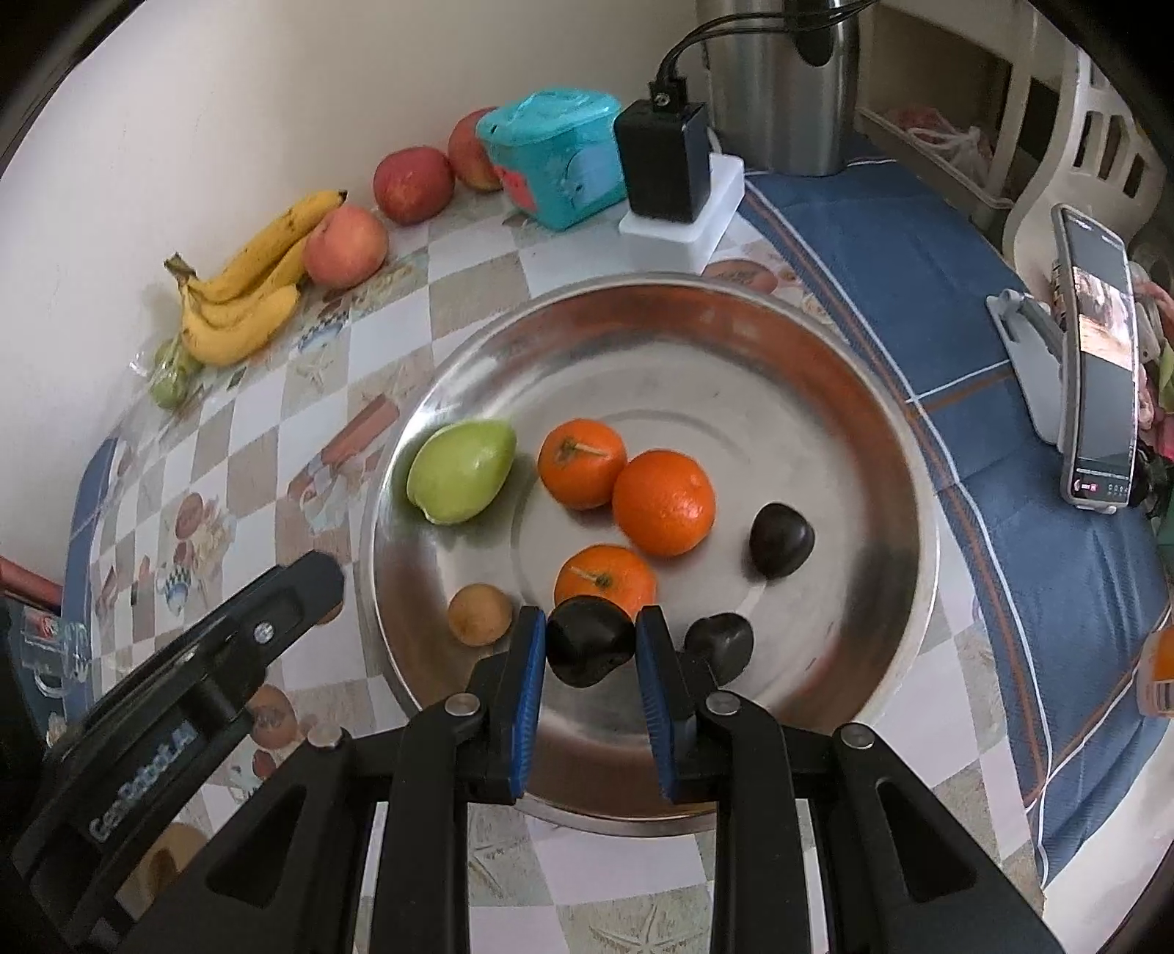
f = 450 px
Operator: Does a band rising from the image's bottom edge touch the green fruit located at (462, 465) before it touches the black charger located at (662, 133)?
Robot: yes
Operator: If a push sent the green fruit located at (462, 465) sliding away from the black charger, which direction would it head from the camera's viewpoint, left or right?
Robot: left
